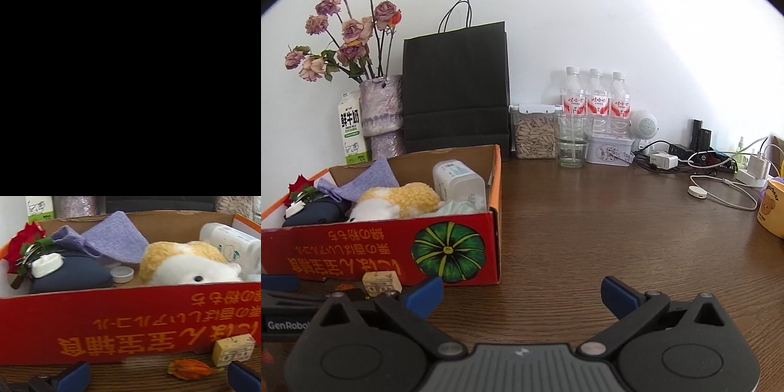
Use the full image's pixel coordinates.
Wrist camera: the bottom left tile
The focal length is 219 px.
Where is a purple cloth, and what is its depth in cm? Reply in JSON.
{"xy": [114, 236], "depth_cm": 29.5}
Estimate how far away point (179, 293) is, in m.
0.132
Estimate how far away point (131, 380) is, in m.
0.158
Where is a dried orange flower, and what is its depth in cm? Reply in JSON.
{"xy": [192, 369], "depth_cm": 15.3}
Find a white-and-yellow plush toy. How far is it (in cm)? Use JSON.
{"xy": [190, 265], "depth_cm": 17.3}
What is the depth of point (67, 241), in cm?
20.3
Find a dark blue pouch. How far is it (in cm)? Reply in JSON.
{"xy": [73, 277], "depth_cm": 16.1}
